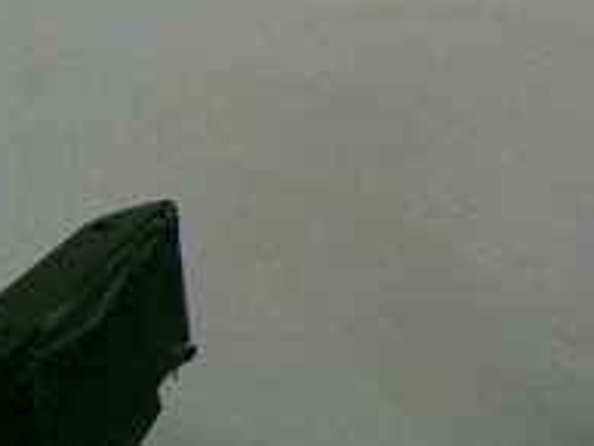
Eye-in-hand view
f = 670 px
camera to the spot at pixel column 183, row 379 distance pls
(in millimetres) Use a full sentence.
The camera sees the spot at pixel column 183, row 379 at a depth of 146mm.

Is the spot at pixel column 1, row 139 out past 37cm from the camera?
no

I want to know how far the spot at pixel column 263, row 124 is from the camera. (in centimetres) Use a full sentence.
The spot at pixel column 263, row 124 is at a depth of 17.8cm.

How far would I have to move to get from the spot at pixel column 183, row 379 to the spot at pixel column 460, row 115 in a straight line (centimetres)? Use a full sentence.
The 3D distance between the spot at pixel column 183, row 379 and the spot at pixel column 460, row 115 comes to 9.2cm.

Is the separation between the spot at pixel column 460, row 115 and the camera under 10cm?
no

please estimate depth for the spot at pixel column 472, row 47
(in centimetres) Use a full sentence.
From where the picture was taken, the spot at pixel column 472, row 47 is about 18.1cm away.

